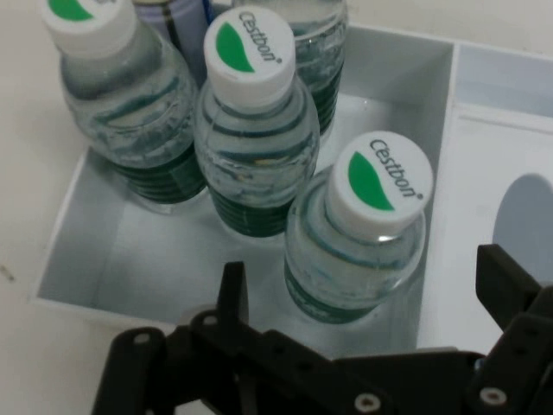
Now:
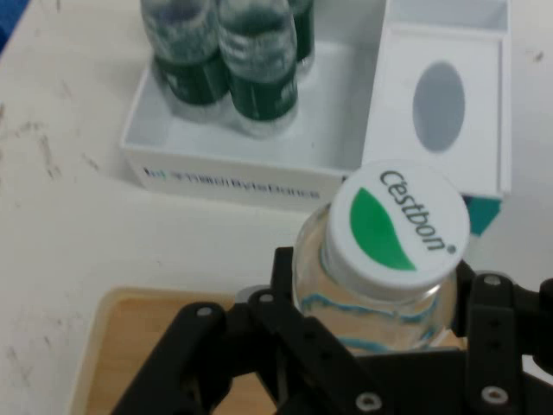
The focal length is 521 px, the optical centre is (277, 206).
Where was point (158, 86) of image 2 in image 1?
[100, 173]
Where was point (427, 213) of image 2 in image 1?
moved
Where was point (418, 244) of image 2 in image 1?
moved
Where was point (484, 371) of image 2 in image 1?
on the gripper
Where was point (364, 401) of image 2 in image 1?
on the gripper
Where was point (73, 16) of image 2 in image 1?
out of view
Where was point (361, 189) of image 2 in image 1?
moved
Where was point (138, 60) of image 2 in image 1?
hidden
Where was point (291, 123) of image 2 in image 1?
hidden
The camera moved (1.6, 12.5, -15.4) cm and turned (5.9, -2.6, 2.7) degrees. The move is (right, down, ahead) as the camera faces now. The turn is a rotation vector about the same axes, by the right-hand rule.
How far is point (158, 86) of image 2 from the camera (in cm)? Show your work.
Match in image 1: (100, 173)
Lens distortion: small
Without the rotation = (100, 173) rotated by (-5.9, 2.6, -2.7) degrees = (126, 234)
Parallax in y = 234 - 86 = 148 px
Pixels from centre = 234 - 206 = 28 px
Depth = (focal length * move down - pixels from centre * move ahead) / parallax = (521 * 12.5 - 28 * (-15.4)) / 148 = (6512.5 - (-431.2)) / 148 = 6943.7 / 148 = 46.9 cm
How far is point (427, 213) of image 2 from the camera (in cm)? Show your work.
Match in image 1: it moved, so can't triangulate
Depth ≈ 13.4 cm
